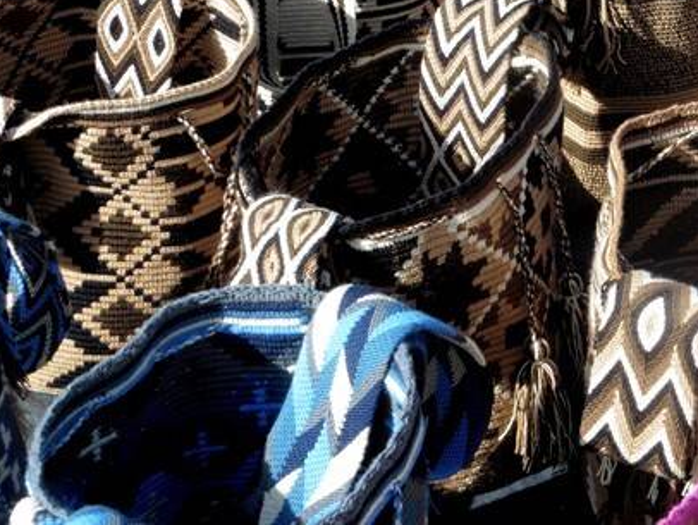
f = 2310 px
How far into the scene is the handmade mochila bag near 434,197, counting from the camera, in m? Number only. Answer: 1.657
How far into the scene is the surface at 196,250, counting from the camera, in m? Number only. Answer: 1.837
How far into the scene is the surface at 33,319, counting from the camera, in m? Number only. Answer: 1.637
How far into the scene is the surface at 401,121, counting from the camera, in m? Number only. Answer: 1.935
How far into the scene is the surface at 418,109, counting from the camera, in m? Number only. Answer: 1.918
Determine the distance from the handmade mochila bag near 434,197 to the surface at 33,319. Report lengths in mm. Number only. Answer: 296
